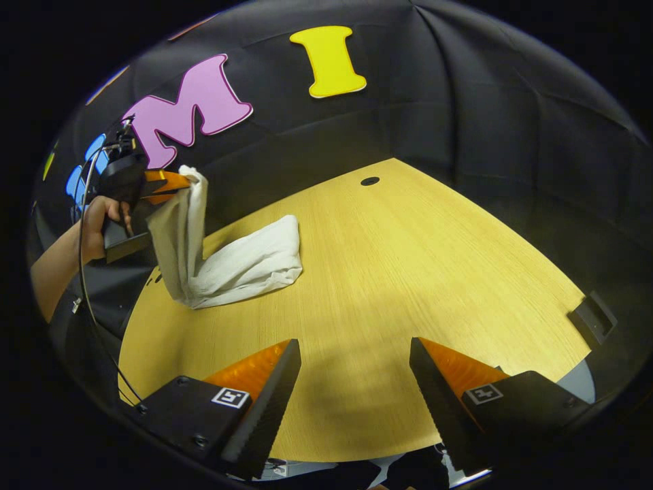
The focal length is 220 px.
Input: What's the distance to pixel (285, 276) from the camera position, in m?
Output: 0.385 m
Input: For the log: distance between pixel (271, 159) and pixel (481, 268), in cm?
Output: 62.2 cm
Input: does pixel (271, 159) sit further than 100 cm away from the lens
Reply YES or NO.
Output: NO
